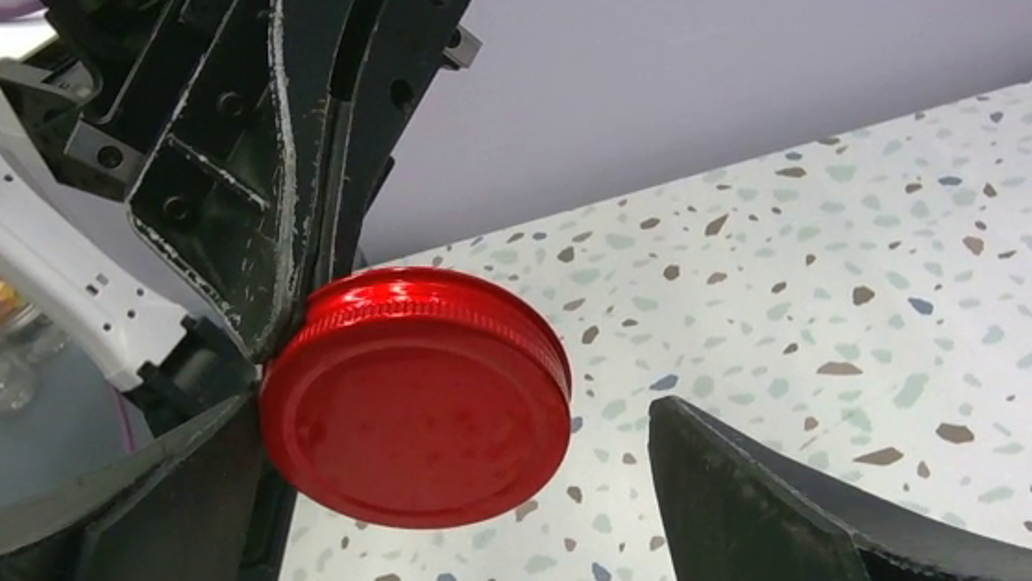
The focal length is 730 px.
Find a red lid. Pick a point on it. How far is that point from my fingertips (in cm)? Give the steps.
Where the fingertips would meet: pixel (453, 413), depth ≈ 14.9 cm
Red lid: pixel (415, 406), depth ≈ 14.0 cm
Ahead = object depth - fingertip depth = 14.0 - 14.9 = -0.9 cm
Right of the fingertips ≈ -0.7 cm
Down from the fingertips ≈ -0.3 cm
Straight-line distance = sqrt(ahead^2 + right^2 + down^2) = sqrt((-0.9)^2 + (-0.7)^2 + (-0.3)^2) = 1.2 cm
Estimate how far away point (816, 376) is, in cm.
49.7
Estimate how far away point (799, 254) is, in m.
0.583
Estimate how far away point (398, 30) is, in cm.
18.2
